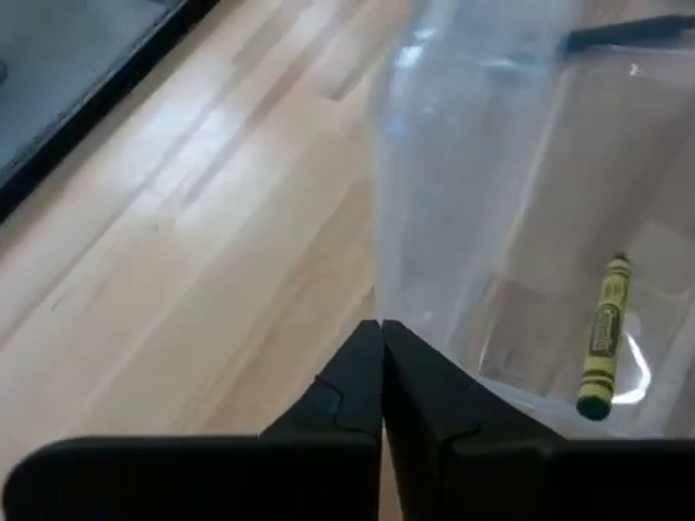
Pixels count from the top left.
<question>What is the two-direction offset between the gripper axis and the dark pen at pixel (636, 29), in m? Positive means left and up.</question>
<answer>(-0.146, 0.089)</answer>
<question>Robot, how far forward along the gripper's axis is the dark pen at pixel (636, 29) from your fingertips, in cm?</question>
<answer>18.0</answer>
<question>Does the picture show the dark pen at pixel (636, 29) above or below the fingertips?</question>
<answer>above</answer>
